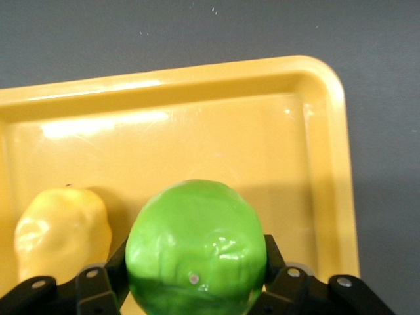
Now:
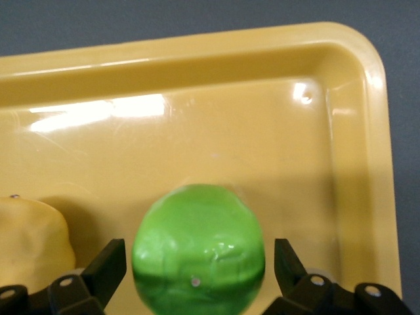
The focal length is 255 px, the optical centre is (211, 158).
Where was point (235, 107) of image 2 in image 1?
[233, 117]
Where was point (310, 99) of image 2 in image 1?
[290, 111]
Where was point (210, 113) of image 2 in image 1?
[214, 122]
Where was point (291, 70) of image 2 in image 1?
[275, 89]
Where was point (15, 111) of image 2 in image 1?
[62, 121]
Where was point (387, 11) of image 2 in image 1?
[349, 43]
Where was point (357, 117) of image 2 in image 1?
[325, 125]
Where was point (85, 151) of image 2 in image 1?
[117, 152]
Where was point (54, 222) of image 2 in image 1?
[98, 204]
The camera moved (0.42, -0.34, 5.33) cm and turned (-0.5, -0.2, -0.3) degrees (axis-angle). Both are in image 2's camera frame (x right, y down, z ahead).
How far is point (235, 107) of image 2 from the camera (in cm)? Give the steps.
Match in image 1: (233, 117)
Lens distortion: small
With the camera's turn undone = (233, 117) rotated by (0.5, 0.2, 0.3) degrees = (234, 115)
Parallax in y = 115 - 107 = 8 px, too small to triangulate
Estimated depth: about 18.2 cm
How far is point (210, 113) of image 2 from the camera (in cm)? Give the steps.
Match in image 1: (214, 122)
Lens distortion: small
With the camera's turn undone = (214, 122) rotated by (0.5, 0.2, 0.3) degrees = (215, 120)
Parallax in y = 120 - 113 = 7 px, too small to triangulate
Estimated depth: about 18.2 cm
